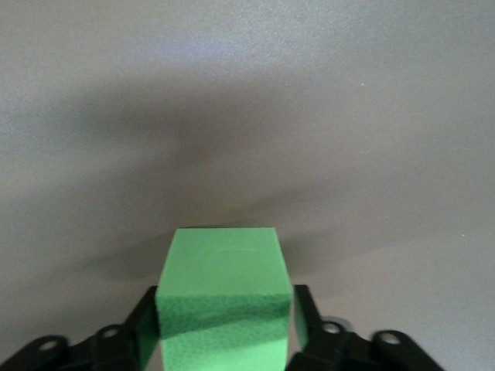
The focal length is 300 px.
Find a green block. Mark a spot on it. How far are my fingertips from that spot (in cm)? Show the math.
Where the fingertips would meet: at (229, 295), depth: about 16.4 cm
Green block: at (224, 297), depth: about 12.4 cm
Ahead = object depth - fingertip depth = 12.4 - 16.4 = -4.0 cm
Right of the fingertips: about 0.1 cm
Down from the fingertips: about -1.4 cm
Straight-line distance = sqrt(ahead^2 + right^2 + down^2) = sqrt((-4.0)^2 + 0.1^2 + (-1.4)^2) = 4.2 cm
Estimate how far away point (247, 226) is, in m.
0.183
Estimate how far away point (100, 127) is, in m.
0.156
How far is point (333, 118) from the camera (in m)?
0.163
